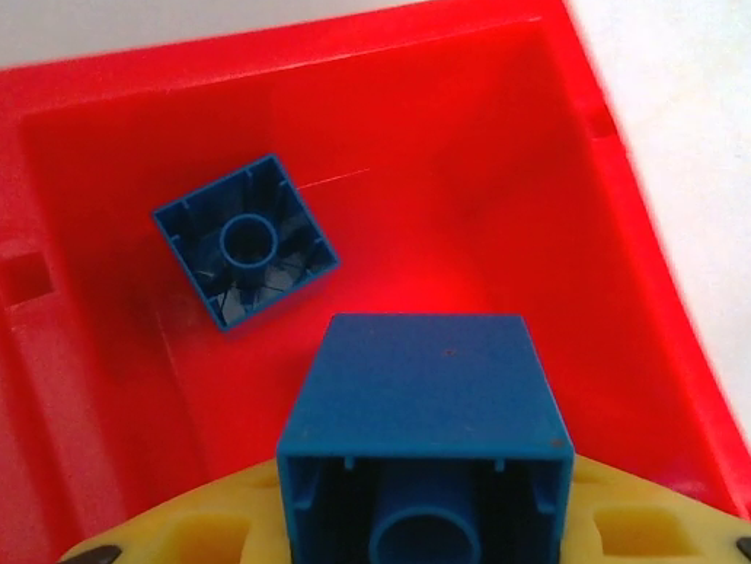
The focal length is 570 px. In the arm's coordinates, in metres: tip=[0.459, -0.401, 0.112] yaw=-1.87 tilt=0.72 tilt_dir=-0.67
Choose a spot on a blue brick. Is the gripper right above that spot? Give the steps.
Blue brick: pixel (427, 455)
Going straight down, the gripper lands at: (426, 482)
Gap right in the image ≈ -0.010 m
Gap up in the image ≈ 0.008 m
Image right, in the arm's axes = (cos(yaw), sin(yaw)) = (cos(-1.87), sin(-1.87)) = (-0.295, -0.956)
Image up, in the arm's axes = (-sin(yaw), cos(yaw)) = (0.956, -0.295)
Move = gap right · image right + gap up · image up = -0.010 · (-0.295, -0.956) + 0.008 · (0.956, -0.295) = (0.011, 0.007) m
Goal = tip + move = (0.459, -0.401) + (0.011, 0.007) = (0.470, -0.394) m
Length of the move = √(0.011² + 0.007²) = 0.013 m
Lined up (within 0.02 m)? 0.013 < 0.02, so yes
